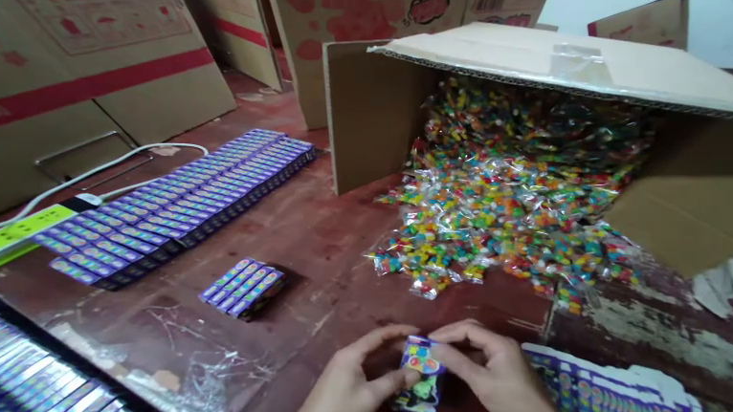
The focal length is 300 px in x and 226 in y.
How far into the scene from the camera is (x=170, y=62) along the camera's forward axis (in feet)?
2.335

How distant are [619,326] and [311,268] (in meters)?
0.475

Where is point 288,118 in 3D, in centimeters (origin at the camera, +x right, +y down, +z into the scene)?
(-21.0, -32.3, 85.8)

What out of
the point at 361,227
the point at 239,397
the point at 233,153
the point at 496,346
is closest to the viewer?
the point at 496,346

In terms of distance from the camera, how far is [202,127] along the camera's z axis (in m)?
0.832

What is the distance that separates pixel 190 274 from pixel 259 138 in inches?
15.77

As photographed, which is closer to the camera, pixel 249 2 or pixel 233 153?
pixel 233 153

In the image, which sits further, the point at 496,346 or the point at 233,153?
the point at 233,153

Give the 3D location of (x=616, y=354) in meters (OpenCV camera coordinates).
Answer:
(0.341, 0.270, 0.377)

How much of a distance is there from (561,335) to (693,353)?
18.6 centimetres

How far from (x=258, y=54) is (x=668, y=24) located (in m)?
2.262

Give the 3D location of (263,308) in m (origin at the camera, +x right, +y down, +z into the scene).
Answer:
(-0.140, 0.190, 0.457)

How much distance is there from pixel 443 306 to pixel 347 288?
0.487 ft

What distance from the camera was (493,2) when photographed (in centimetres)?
67.8

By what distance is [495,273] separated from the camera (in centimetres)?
46.9

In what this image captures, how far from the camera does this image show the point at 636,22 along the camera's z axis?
161.6cm

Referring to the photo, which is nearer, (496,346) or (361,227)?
(496,346)

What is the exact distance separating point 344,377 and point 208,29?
1.353m

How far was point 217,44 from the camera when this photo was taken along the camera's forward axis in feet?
3.605

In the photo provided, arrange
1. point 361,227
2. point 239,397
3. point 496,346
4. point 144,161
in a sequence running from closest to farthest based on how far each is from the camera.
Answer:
point 496,346, point 239,397, point 361,227, point 144,161

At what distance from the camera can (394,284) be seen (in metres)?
0.470

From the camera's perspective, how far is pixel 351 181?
1.781ft

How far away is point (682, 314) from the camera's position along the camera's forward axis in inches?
16.11
